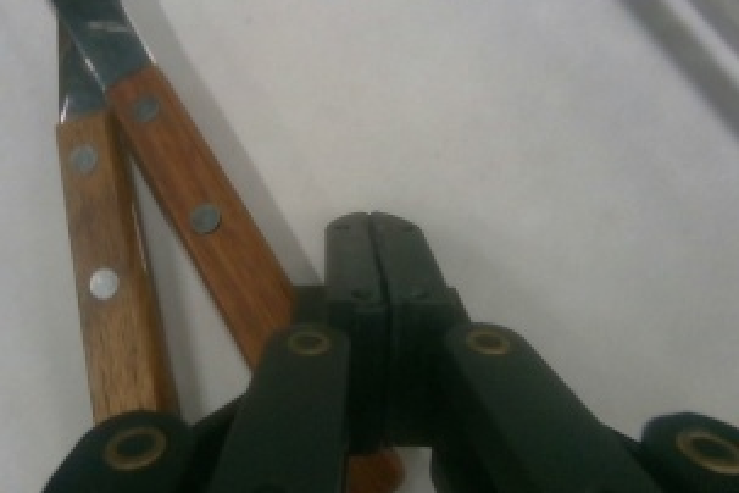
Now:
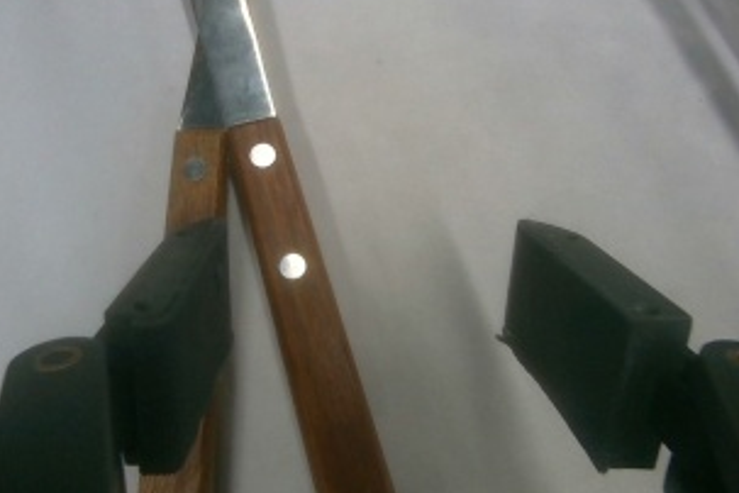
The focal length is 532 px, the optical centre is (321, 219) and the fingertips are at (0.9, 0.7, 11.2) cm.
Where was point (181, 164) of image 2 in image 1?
[69, 158]
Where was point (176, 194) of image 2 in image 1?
[71, 191]
